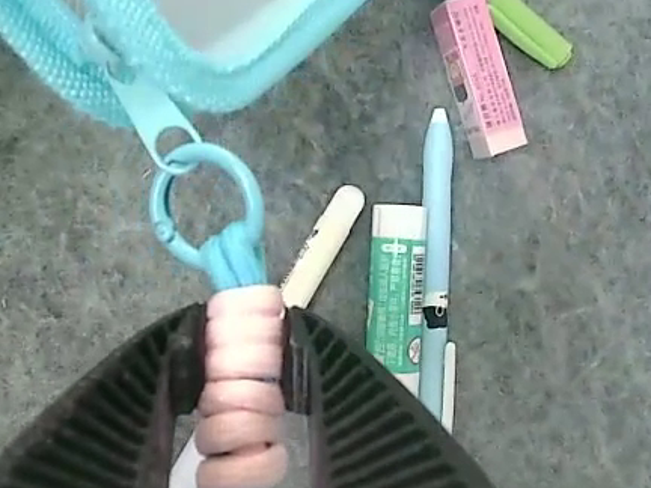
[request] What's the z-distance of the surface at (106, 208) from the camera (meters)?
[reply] 0.236
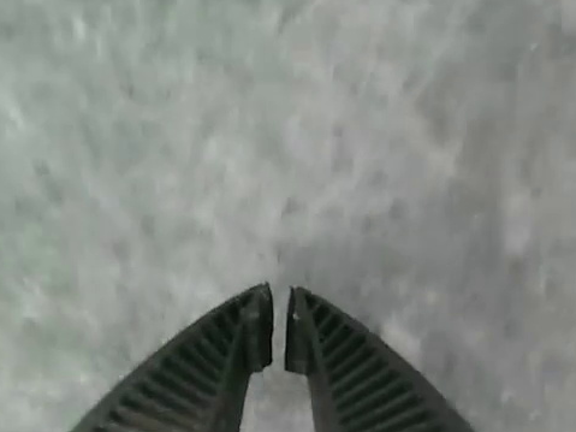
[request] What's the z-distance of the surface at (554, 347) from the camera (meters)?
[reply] 0.168
